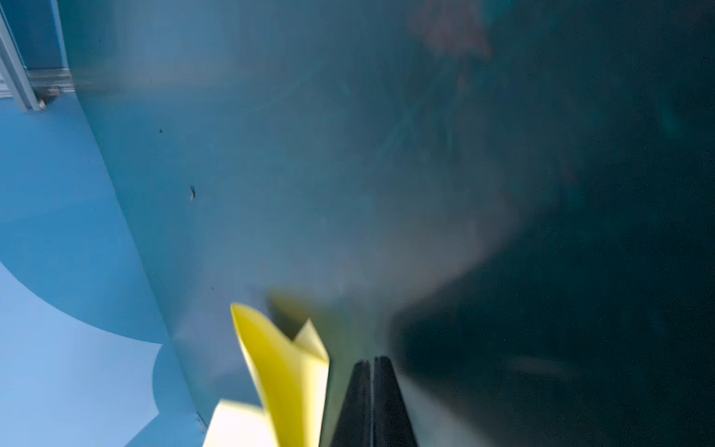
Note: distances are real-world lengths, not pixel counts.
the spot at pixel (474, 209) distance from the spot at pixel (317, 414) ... 11.4 centimeters.
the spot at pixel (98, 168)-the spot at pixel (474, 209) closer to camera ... The spot at pixel (474, 209).
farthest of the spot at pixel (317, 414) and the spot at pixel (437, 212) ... The spot at pixel (317, 414).
